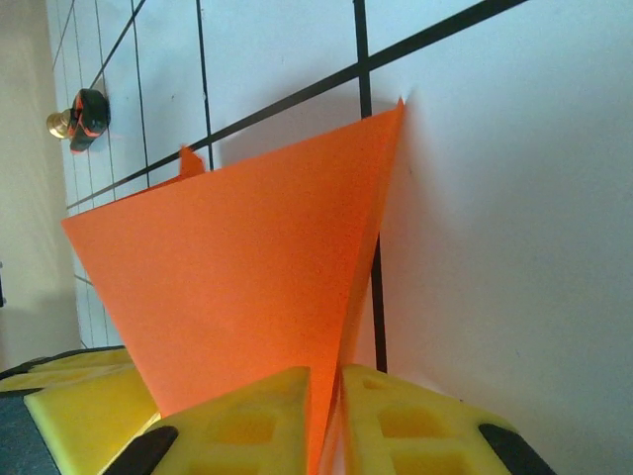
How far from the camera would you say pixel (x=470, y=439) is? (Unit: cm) About 5.9 centimetres.
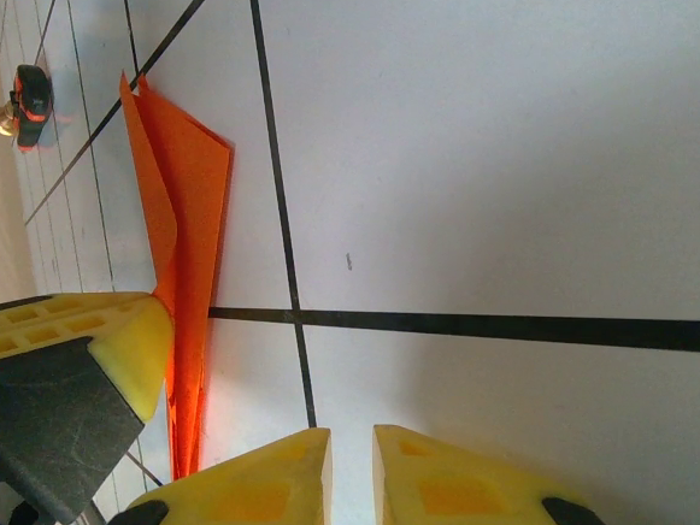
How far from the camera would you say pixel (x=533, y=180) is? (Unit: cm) About 7.3 centimetres.
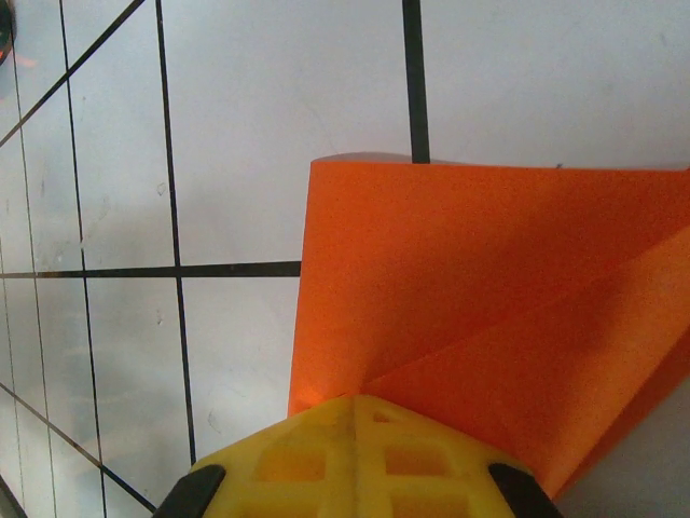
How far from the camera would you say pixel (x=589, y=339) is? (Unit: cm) About 6.1 centimetres.
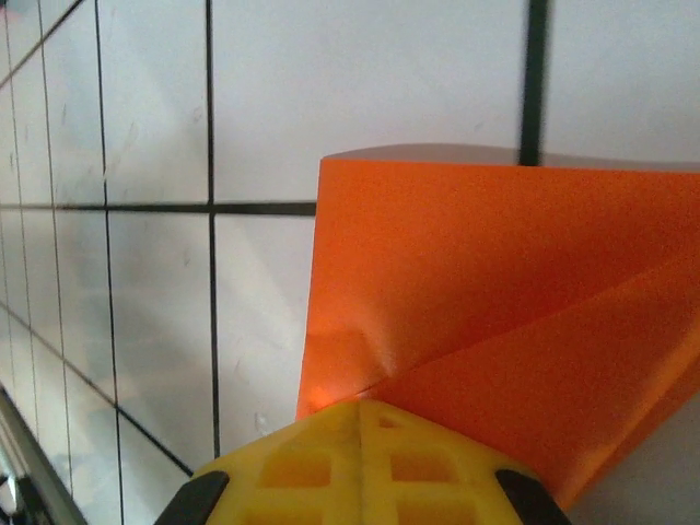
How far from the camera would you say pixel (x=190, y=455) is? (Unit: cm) About 16.2 centimetres.
